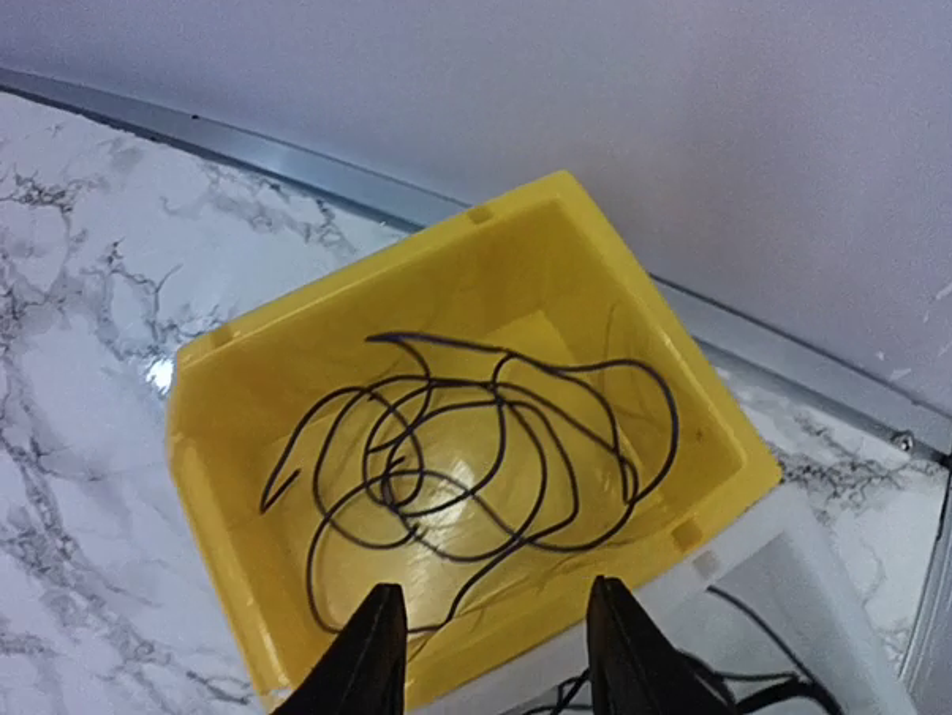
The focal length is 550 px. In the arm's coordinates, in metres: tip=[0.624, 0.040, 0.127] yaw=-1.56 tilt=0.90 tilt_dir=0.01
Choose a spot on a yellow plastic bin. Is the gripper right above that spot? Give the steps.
Yellow plastic bin: pixel (528, 272)
Where the gripper would land: (496, 591)
Gap right in the image ≈ 0.013 m
Gap up in the image ≈ 0.112 m
Image right, in the arm's axes = (cos(yaw), sin(yaw)) = (cos(-1.56), sin(-1.56)) = (0.011, -1.000)
Image up, in the arm's axes = (-sin(yaw), cos(yaw)) = (1.000, 0.011)
Move = gap right × image right + gap up × image up = 0.013 × (0.011, -1.000) + 0.112 × (1.000, 0.011) = (0.112, -0.012) m
Target = tip + move = (0.624, 0.040) + (0.112, -0.012) = (0.736, 0.028) m
Distance to move = √(0.112² + (-0.012)²) = 0.113 m
Lined up (within 0.02 m)? 0.113 ≥ 0.02, so no
